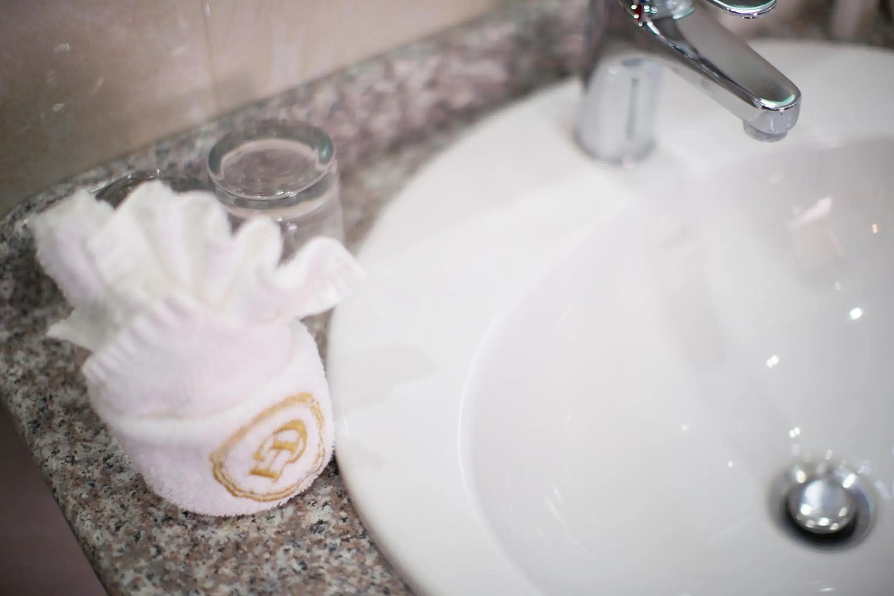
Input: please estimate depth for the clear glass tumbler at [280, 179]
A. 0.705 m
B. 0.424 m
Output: A
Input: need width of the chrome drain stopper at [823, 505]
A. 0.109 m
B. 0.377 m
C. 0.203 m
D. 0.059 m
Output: D
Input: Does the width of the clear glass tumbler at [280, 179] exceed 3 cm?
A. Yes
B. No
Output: A
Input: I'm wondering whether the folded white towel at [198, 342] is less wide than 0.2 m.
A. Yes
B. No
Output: A
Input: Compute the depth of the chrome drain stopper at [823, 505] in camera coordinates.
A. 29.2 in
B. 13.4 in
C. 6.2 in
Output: A
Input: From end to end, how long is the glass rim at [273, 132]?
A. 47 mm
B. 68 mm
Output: B
